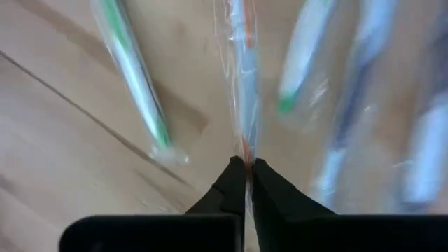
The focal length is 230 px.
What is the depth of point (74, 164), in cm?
15.7
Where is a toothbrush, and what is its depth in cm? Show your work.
Position in the image: (302, 35)
Edge pixels: (288, 49), (313, 58)
Apparent size = √((313 - 288)² + (58 - 49)²) = 27 px
True size ≈ 1.5 cm
Depth = focal length × true size / apparent size = 230 × 1.5 / 27 = 12.8 cm
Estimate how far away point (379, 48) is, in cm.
12.3
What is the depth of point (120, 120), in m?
0.149
